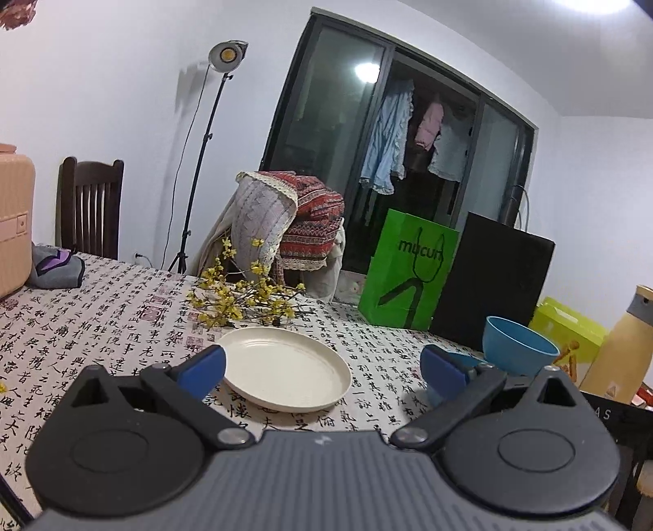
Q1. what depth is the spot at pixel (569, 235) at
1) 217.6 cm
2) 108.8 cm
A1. 1

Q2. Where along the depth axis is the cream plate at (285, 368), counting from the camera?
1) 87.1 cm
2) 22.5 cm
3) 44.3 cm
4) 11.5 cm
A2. 3

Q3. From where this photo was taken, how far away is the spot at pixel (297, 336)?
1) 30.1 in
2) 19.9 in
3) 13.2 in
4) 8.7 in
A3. 2

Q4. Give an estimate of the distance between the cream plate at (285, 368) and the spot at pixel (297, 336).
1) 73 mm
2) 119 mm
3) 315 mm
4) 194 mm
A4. 1

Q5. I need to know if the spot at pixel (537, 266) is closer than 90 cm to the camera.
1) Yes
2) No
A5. 1

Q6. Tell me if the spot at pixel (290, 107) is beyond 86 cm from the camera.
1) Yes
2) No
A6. 1

